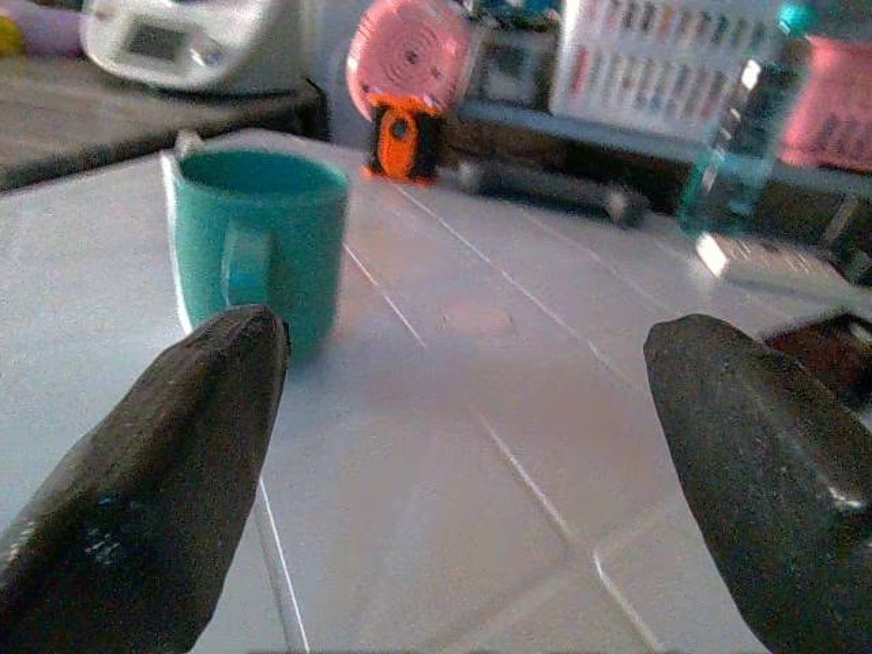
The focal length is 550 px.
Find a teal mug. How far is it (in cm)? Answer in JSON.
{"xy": [255, 217], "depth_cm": 21.4}
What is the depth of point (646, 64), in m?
0.566
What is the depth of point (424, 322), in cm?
33.5
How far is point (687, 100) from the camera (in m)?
0.573
